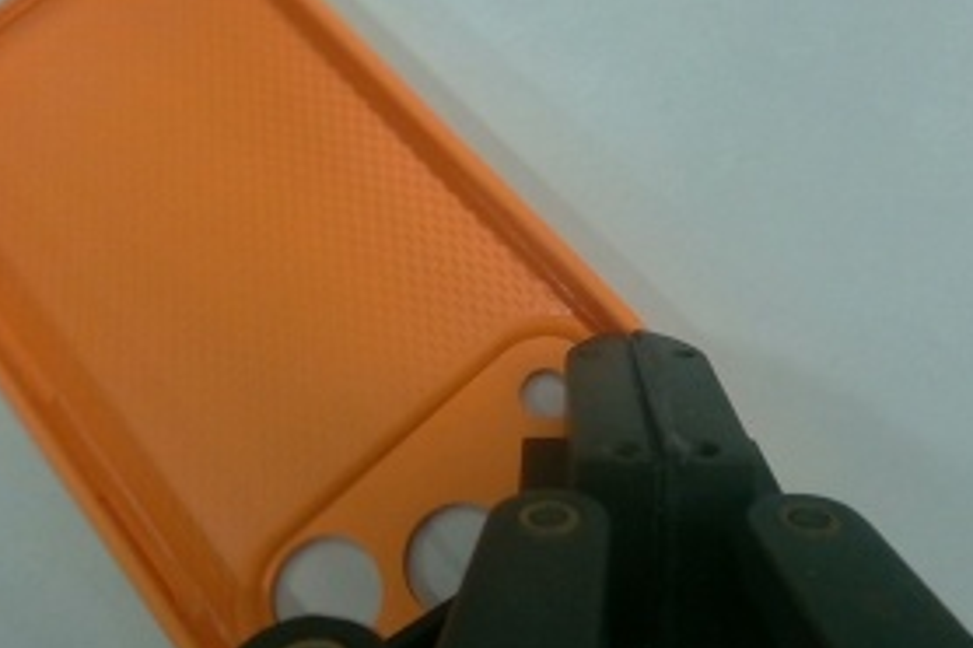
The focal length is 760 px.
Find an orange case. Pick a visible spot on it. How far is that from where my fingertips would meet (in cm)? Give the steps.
Where the fingertips would meet: at (618, 404), depth ≈ 11.2 cm
Orange case: at (264, 299), depth ≈ 12.0 cm
Forward = object depth − fingertip depth = 12.0 − 11.2 = 0.8 cm
Right of the fingertips ≈ -5.5 cm
Down from the fingertips ≈ -1.6 cm
Total distance = √(forward² + right² + down²) = √(0.8² + (-5.5)² + (-1.6)²) = 5.8 cm
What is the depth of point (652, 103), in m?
0.126
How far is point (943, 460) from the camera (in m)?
0.113
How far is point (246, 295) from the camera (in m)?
0.121
